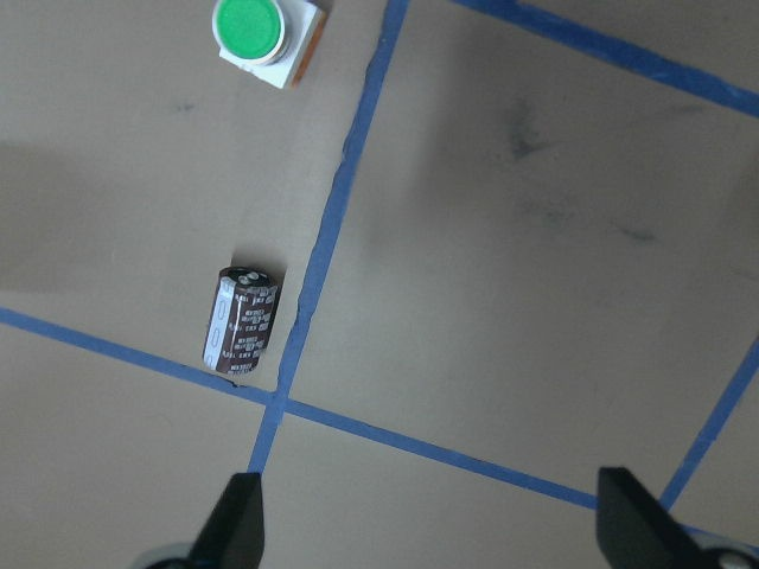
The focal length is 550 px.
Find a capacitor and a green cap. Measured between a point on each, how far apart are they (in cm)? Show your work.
Capacitor: pixel (240, 321), depth: about 27.5 cm
Green cap: pixel (255, 29), depth: about 20.0 cm
Offset in the image plane: about 11.5 cm
Depth offset = 27.5 - 20.0 = 7.5 cm
Straight-line distance = sqrt(offset in the image plane^2 + depth offset^2) = sqrt(11.5^2 + 7.5^2) = 13.7 cm
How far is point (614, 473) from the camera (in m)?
0.14
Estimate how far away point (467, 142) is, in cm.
27.0
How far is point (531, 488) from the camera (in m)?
0.33
